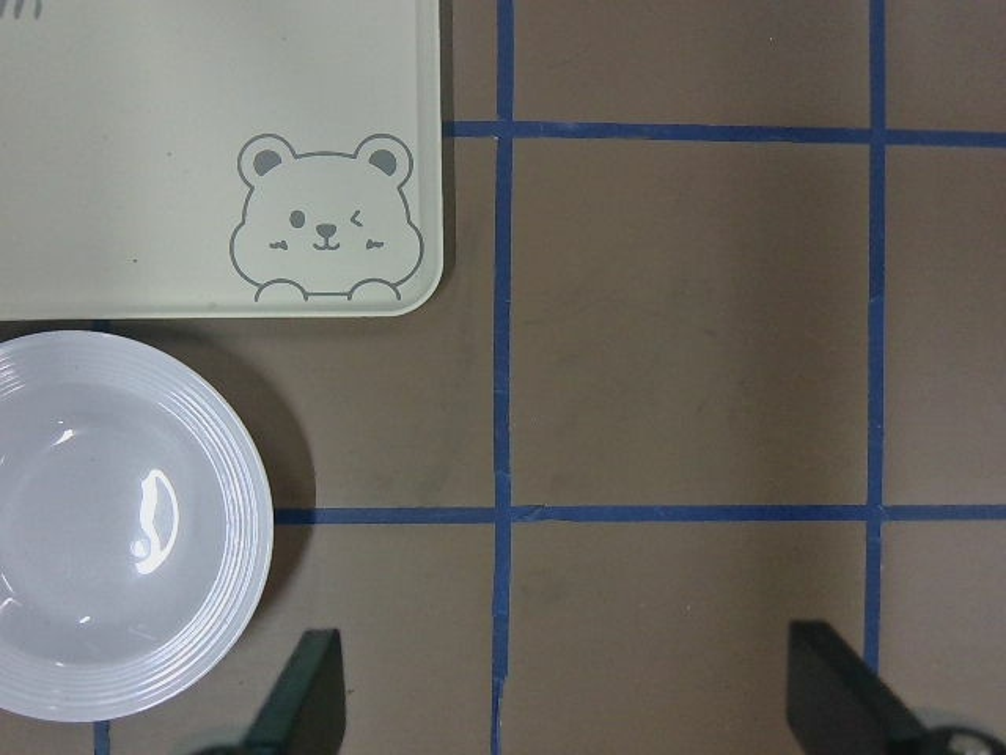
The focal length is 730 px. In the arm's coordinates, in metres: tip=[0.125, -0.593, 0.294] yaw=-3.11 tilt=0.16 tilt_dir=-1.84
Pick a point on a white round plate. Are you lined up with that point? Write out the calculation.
White round plate: pixel (137, 507)
Going straight down, the gripper lands at: (505, 492)
Offset right in the picture ≈ -0.222 m
Offset up in the picture ≈ -0.002 m
Picture right, in the arm's axes = (cos(yaw), sin(yaw)) = (cos(-3.11), sin(-3.11)) = (-1.000, -0.032)
Picture up, in the arm's axes = (-sin(yaw), cos(yaw)) = (0.032, -1.000)
Move = offset right × picture right + offset up × picture up = -0.222 × (-1.000, -0.032) + (-0.002) × (0.032, -1.000) = (0.222, 0.009) m
Goal = tip + move = (0.125, -0.593) + (0.222, 0.009) = (0.347, -0.584) m
Distance to move = √(0.222² + 0.009²) = 0.222 m
Lined up (within 0.02 m)? 0.222 ≥ 0.02, so no
